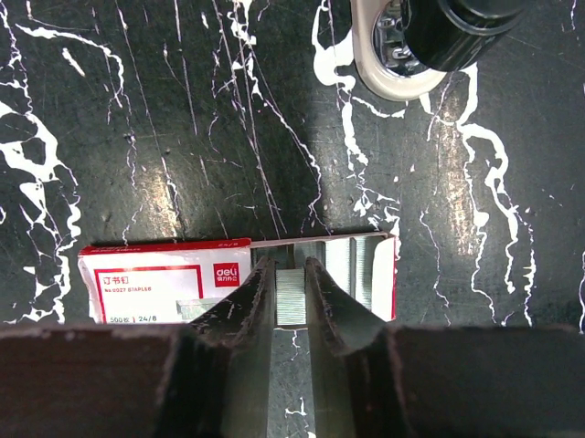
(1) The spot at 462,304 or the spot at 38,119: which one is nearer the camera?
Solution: The spot at 38,119.
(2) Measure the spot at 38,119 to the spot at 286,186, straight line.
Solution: 0.10 meters.
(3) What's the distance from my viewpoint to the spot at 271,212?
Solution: 0.15 meters.
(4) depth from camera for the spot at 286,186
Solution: 0.15 meters.
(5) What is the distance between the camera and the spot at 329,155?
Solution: 0.15 meters.
